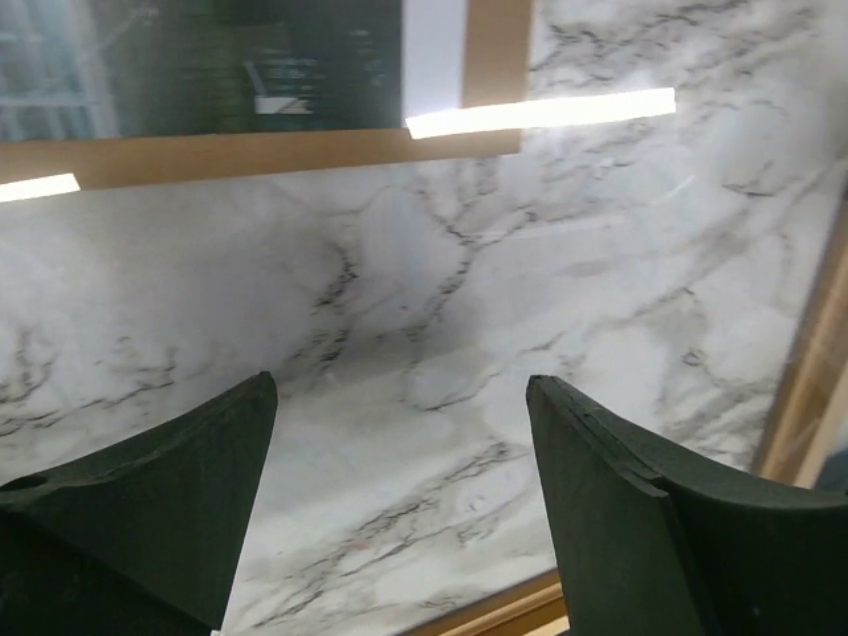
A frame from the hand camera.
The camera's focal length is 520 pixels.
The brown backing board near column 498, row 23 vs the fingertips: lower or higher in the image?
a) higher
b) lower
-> a
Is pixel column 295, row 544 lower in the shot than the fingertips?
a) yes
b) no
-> a
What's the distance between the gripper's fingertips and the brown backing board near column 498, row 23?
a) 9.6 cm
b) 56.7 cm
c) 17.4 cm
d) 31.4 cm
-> a
